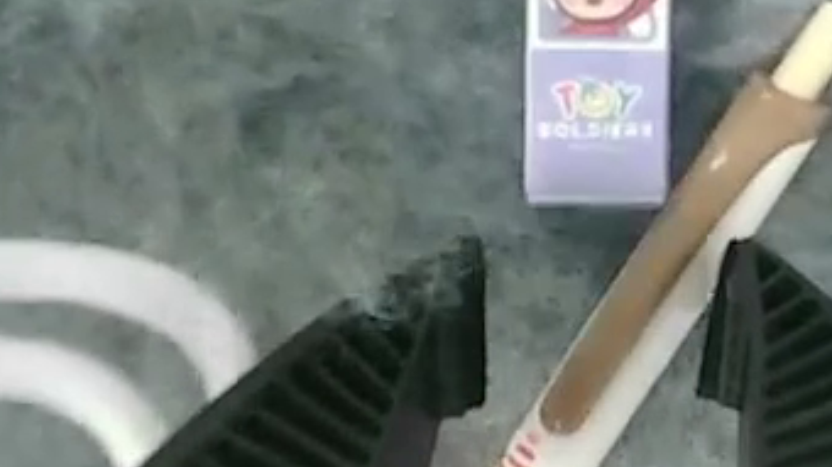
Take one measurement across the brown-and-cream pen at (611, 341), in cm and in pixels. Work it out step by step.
Actual size ≈ 1.1 cm
Edges: (585, 324), (658, 373)
Size in the image = √((658 − 585)² + (373 − 324)²) = 88 px
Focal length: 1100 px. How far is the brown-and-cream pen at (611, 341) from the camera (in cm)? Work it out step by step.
Distance from the camera = focal length × actual size / size in the image = 1100 × 1.1 / 88 = 13.8 cm
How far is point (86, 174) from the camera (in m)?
0.152
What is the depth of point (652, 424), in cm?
14.3
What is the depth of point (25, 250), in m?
0.152
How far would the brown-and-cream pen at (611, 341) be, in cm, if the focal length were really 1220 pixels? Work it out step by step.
Distance from the camera = focal length × actual size / size in the image = 1220 × 1.1 / 88 = 15.2 cm
